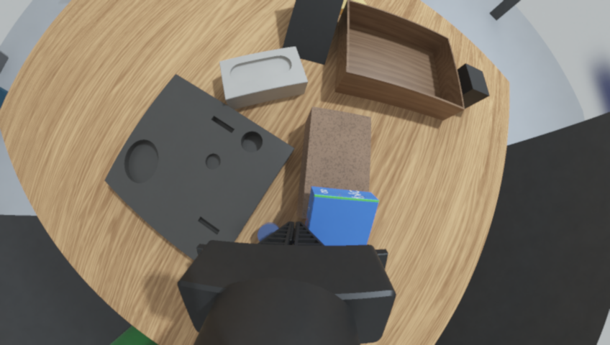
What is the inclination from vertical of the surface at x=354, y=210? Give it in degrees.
~67 deg
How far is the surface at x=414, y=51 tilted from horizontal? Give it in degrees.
~0 deg
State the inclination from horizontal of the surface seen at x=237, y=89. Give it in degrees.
~0 deg
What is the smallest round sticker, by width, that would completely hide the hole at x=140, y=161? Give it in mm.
~47mm
